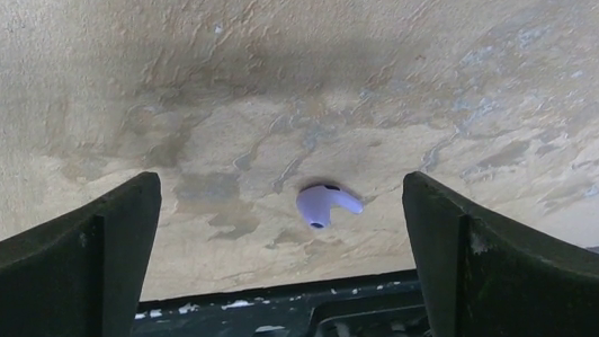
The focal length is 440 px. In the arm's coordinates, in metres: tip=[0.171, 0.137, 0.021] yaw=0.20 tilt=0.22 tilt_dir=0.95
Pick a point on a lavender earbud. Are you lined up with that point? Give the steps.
Lavender earbud: pixel (315, 201)
Going straight down, the gripper lands at: (274, 148)
Error right in the picture ≈ 0.015 m
Error up in the picture ≈ -0.026 m
Picture right, in the arm's axes = (cos(yaw), sin(yaw)) = (cos(0.20), sin(0.20)) = (0.980, 0.199)
Picture up, in the arm's axes = (-sin(yaw), cos(yaw)) = (-0.199, 0.980)
Move = error right × picture right + error up × picture up = 0.015 × (0.980, 0.199) + (-0.026) × (-0.199, 0.980) = (0.020, -0.022) m
Goal = tip + move = (0.171, 0.137) + (0.020, -0.022) = (0.191, 0.115) m
Distance to move = √(0.020² + (-0.022)²) = 0.030 m
Lined up (within 0.02 m)? 0.030 ≥ 0.02, so no
